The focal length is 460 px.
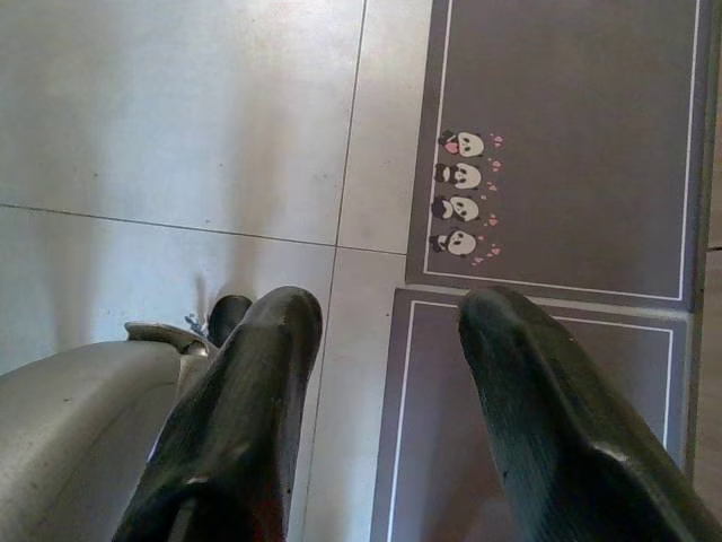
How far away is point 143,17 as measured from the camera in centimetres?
65.4

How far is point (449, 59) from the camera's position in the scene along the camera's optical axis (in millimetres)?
686

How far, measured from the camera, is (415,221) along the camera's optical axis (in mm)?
673

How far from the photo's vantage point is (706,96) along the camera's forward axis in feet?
2.34

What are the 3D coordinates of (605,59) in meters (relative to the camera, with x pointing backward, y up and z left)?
(-0.704, 0.321, -0.376)

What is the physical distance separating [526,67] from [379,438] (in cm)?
60.1

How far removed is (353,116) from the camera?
0.67 meters

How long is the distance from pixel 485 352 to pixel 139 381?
0.22m

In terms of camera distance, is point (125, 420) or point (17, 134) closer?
point (125, 420)

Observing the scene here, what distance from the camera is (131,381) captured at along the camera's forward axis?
9.28 inches

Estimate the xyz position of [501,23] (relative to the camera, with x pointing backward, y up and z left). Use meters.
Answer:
(-0.694, 0.372, -0.213)

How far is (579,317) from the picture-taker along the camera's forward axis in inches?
27.10

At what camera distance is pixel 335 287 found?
2.181ft

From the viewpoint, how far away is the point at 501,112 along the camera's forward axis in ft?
2.26

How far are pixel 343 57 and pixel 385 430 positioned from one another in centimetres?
55.5

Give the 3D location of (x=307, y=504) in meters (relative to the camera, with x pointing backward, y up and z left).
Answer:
(-0.668, -0.347, 0.080)

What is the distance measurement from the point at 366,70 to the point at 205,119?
24.4 cm

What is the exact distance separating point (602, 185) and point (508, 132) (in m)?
0.17

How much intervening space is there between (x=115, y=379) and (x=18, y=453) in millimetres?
72

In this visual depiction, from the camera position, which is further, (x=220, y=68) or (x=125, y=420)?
(x=220, y=68)
